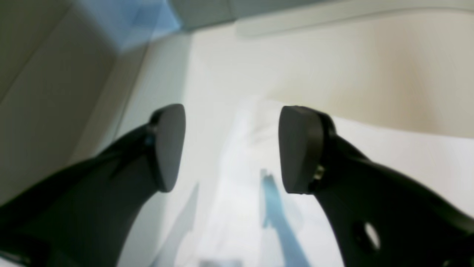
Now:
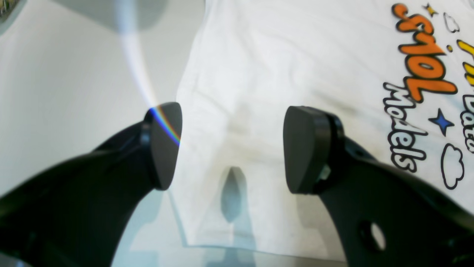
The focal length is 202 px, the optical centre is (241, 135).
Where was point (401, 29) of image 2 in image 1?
out of view
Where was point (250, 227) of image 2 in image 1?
out of view
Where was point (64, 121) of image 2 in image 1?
out of view
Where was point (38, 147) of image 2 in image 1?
out of view
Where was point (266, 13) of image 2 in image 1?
out of view
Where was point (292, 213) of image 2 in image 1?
out of view
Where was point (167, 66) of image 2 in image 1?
out of view
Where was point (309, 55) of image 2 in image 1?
out of view
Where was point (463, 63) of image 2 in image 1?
out of view
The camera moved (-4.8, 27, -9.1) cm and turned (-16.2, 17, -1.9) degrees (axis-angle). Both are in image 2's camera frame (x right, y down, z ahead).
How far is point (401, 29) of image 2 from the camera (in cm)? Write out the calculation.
Match in image 1: out of view, so can't triangulate
Depth ≈ 24.7 cm
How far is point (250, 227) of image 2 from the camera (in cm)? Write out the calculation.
Match in image 1: out of view, so can't triangulate
Depth ≈ 17.3 cm
